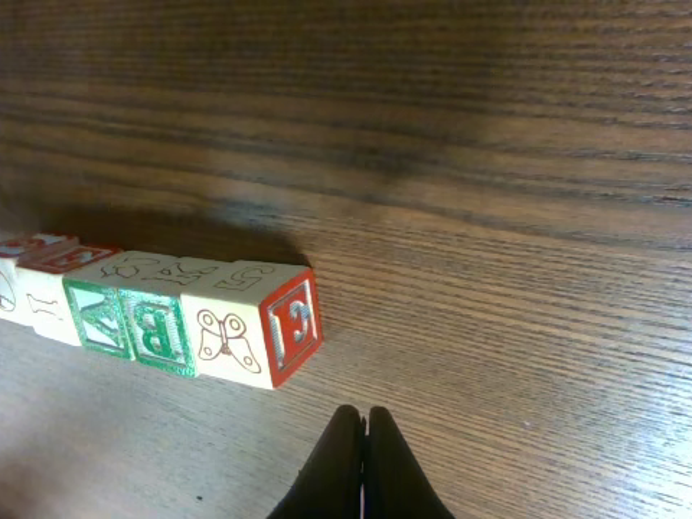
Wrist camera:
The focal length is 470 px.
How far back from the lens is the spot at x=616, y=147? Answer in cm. approximately 10.5 cm
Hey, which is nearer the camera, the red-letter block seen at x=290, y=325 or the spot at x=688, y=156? the spot at x=688, y=156
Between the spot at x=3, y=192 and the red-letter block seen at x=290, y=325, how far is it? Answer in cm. approximately 17.7 cm
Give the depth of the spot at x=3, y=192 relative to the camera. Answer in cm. approximately 22.8 cm
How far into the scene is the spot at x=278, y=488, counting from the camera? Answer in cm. approximately 20.6 cm
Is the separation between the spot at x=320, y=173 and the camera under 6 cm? no
